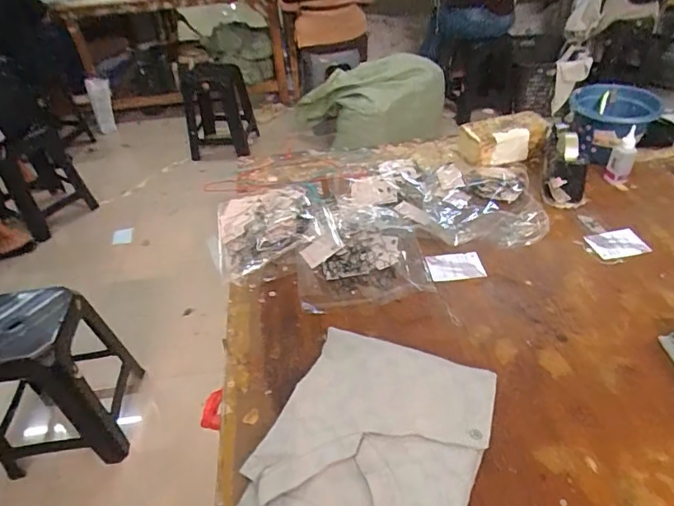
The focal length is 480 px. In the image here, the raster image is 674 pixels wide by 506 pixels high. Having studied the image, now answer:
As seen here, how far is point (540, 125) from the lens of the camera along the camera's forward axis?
1.14m

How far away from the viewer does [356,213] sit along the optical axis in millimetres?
989

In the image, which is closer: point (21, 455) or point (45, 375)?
point (45, 375)

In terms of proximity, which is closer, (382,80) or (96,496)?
(96,496)

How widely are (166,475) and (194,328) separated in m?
0.50

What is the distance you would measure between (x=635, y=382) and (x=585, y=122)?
0.62 meters

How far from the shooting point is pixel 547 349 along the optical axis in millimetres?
754

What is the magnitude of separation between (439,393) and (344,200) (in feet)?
1.68

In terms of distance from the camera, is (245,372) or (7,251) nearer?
(245,372)

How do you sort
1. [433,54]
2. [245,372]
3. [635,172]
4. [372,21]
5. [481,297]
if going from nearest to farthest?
[245,372], [481,297], [635,172], [372,21], [433,54]

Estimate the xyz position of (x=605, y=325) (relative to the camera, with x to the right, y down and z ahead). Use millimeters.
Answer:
(430, 117, 769)

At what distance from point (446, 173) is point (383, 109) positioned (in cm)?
116.8

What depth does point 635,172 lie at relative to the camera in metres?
1.07

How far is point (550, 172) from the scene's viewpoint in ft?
3.29

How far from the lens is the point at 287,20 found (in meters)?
2.29

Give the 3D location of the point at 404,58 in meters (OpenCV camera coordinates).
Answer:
(0.289, -0.839, 2.064)

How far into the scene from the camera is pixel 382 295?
2.757 feet

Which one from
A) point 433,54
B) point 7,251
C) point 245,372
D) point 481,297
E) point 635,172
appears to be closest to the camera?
point 245,372

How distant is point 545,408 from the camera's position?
0.68 meters

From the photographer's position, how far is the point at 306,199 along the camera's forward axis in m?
1.05

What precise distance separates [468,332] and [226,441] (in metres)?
0.41

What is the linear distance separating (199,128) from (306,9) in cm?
92.7

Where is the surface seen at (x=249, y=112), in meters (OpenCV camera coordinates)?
(-0.505, -0.809, 2.760)
